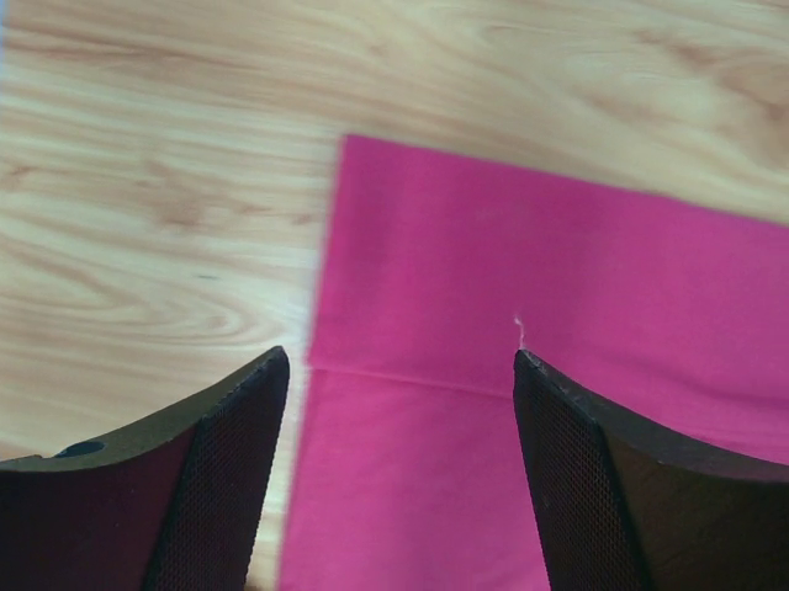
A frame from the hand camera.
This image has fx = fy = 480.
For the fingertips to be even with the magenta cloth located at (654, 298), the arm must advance 4.0 in.
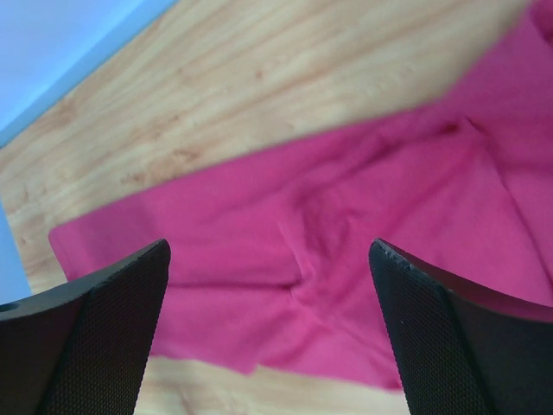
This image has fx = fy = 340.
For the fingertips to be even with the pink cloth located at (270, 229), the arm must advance 3.7 in.
